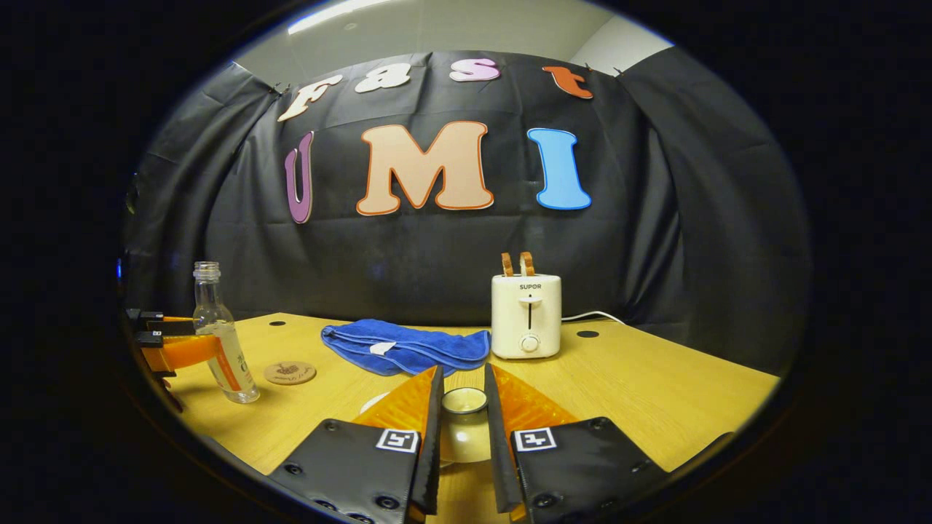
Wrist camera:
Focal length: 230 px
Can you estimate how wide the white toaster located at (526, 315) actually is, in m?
0.13m
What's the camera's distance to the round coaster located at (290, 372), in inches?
10in
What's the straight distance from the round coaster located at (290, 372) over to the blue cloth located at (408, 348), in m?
0.22m
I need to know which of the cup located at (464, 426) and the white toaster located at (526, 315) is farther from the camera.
the white toaster
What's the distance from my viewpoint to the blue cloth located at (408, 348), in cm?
39cm
